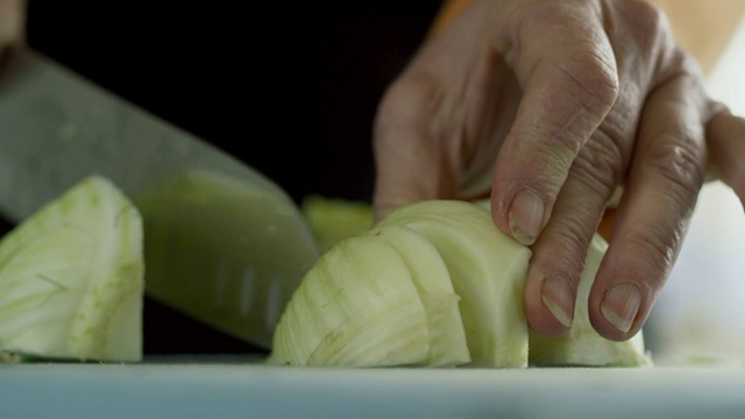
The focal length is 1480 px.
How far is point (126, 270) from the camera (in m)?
0.457
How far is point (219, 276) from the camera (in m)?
0.564
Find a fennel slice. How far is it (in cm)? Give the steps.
Location: (477, 276)
Edge pixels: (439, 200), (524, 366)
Size in the image = √((524 - 439)² + (366 - 200)²) = 186 px
Real size ≈ 5.0 cm
Distance from the camera = focal length × real size / size in the image = 1480 × 5.0 / 186 = 39.8 cm
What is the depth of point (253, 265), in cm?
56.2
